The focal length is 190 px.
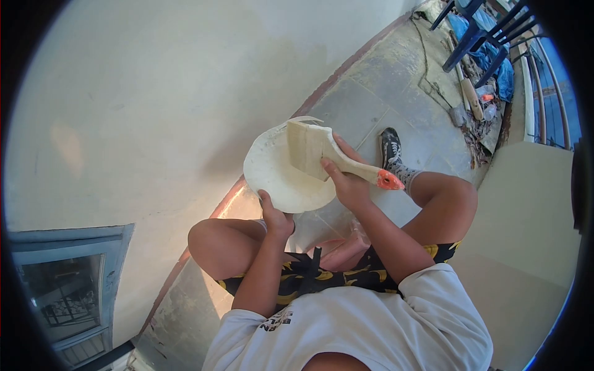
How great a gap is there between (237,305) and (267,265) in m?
0.116

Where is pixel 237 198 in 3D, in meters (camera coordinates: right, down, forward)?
(-0.273, 0.057, 0.834)

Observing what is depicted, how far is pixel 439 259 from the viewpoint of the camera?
0.316 meters

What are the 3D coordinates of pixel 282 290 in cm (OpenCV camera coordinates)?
(-3.5, 24.0, 39.3)

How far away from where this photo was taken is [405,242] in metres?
0.292

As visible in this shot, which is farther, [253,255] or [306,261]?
[306,261]

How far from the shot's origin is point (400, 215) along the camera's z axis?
72.7cm

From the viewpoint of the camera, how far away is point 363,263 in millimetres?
443

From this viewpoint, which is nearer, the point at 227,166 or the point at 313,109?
the point at 227,166

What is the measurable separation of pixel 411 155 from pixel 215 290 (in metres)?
1.172

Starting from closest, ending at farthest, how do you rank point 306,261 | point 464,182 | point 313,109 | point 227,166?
point 464,182 < point 306,261 < point 227,166 < point 313,109

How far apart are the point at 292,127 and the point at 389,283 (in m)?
0.405

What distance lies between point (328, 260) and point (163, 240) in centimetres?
55.9

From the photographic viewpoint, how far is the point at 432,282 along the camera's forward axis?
0.718ft

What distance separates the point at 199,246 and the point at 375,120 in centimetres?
81.3

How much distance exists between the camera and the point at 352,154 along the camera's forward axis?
0.292 metres

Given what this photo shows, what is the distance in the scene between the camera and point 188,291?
0.855 m

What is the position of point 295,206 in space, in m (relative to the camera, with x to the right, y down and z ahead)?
(-0.004, 0.045, 0.429)

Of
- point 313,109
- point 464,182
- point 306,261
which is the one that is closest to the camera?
point 464,182

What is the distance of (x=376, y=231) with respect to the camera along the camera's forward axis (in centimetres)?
31.1

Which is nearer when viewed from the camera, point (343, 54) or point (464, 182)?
point (464, 182)

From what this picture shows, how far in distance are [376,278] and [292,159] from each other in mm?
341

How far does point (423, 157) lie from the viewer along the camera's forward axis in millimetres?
724
